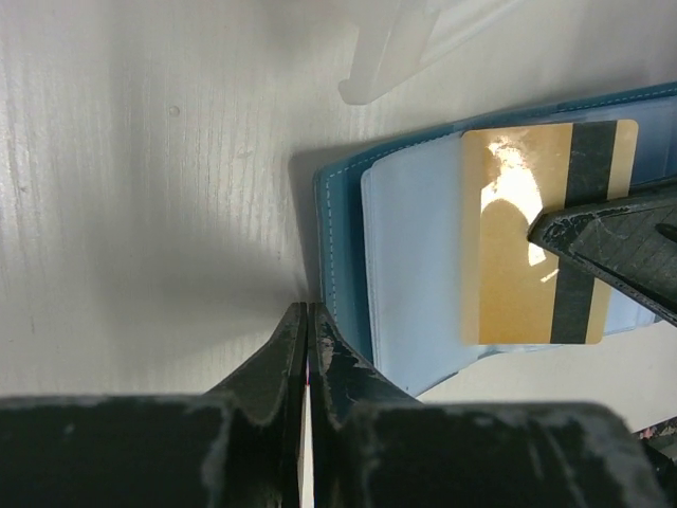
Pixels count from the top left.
What distance separates the gold-yellow credit card from the camera? Write numbers in words. -> seven inches
